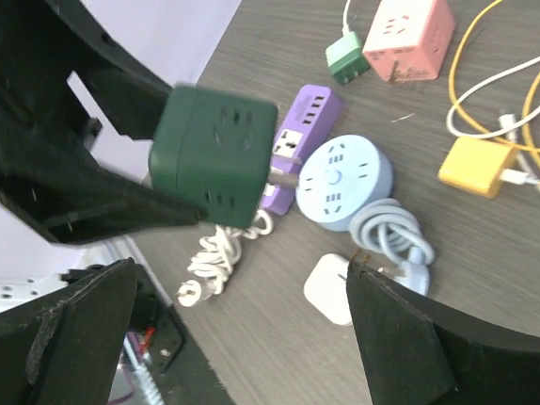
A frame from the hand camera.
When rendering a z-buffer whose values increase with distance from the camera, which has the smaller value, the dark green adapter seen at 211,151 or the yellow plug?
The dark green adapter
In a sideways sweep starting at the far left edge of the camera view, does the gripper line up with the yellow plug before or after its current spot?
After
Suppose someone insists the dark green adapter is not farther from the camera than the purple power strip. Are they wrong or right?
Right
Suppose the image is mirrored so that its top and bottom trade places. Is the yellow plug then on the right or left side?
Right
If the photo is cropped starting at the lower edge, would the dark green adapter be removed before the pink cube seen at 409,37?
Yes
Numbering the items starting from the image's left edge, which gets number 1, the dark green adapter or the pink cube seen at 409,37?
The dark green adapter
